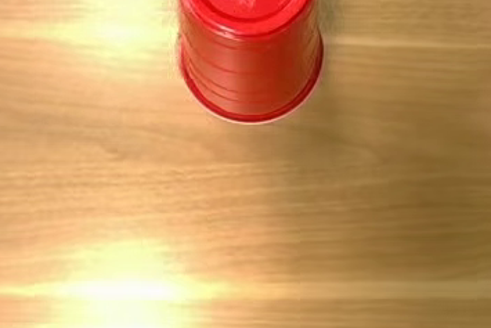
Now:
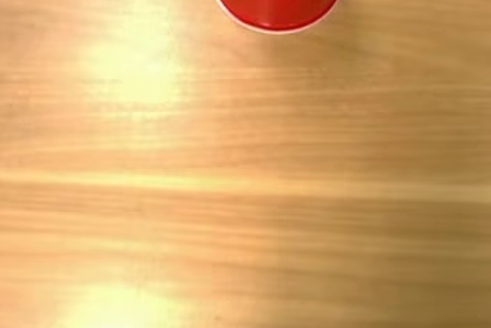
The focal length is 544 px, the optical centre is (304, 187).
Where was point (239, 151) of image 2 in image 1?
[217, 255]
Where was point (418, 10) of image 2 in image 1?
[403, 89]
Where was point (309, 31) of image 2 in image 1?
[286, 119]
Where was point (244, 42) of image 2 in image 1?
[218, 135]
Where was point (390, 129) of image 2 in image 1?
[371, 224]
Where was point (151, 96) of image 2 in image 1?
[124, 198]
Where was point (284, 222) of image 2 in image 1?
[263, 326]
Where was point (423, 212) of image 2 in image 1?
[403, 311]
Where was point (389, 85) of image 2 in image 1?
[370, 175]
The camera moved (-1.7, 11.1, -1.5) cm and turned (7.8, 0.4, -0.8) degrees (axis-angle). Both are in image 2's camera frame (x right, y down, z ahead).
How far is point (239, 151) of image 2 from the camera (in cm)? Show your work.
In image 1: (217, 255)
Lens distortion: small
Without the rotation = (217, 255) rotated by (-7.8, -0.4, 0.8) degrees = (209, 331)
Disparity in y = 331 - 151 = 180 px
Pixels from centre = 331 - 187 = 144 px
Depth = (focal length · move down - pixels from centre · move ahead) / disparity = (544 · 11.1 - 144 · (-1.5)) / 180 = (6038.4 - (-216)) / 180 = 6254.4 / 180 = 34.7 cm
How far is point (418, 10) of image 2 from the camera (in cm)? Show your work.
In image 1: (403, 89)
Lens distortion: small
Without the rotation = (403, 89) rotated by (-7.8, -0.4, 0.8) degrees = (398, 165)
Disparity in y = 165 - 10 = 155 px
Pixels from centre = 165 - 187 = -22 px
Depth = (focal length · move down - pixels from centre · move ahead) / disparity = (544 · 11.1 - (-22) · (-1.5)) / 155 = (6038.4 - 33) / 155 = 6005.4 / 155 = 38.7 cm
